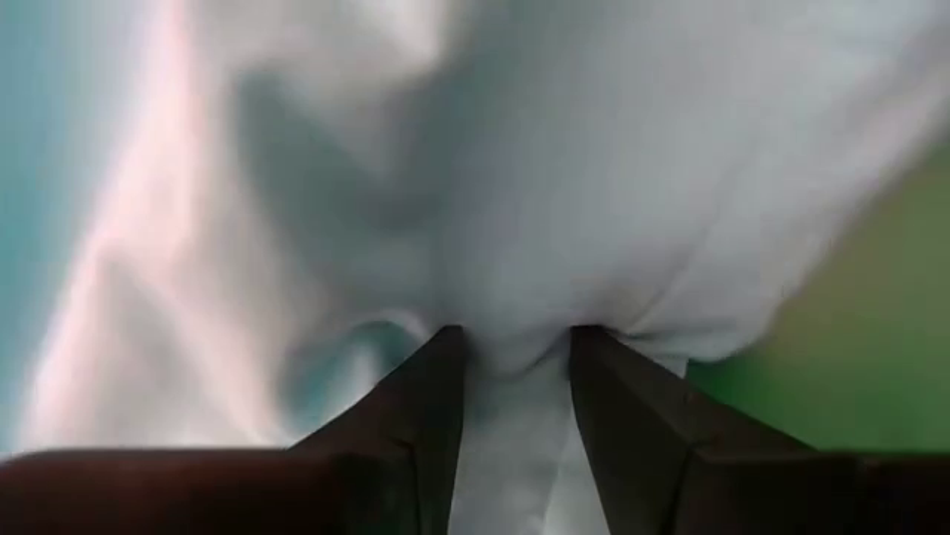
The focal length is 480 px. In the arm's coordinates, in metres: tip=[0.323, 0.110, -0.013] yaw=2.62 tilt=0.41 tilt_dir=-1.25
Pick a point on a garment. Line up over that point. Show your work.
Garment: pixel (515, 170)
Spot straight below the gripper: (521, 350)
Gap right in the picture: about 0.000 m
Gap up in the picture: about 0.039 m
Picture right, in the arm's axes = (cos(yaw), sin(yaw)) = (cos(2.62), sin(2.62)) = (-0.867, 0.498)
Picture up, in the arm's axes = (-sin(yaw), cos(yaw)) = (-0.498, -0.867)
Move = gap right * picture right + gap up * picture up = 0.000 * (-0.867, 0.498) + 0.039 * (-0.498, -0.867) = (-0.019, -0.034) m
Target = tip + move = (0.323, 0.110) + (-0.019, -0.034) = (0.304, 0.076) m
Distance to move = sqrt((-0.019)^2 + (-0.034)^2) = 0.039 m
Lined up already (within 0.02 m)? 0.039 >= 0.02, so no
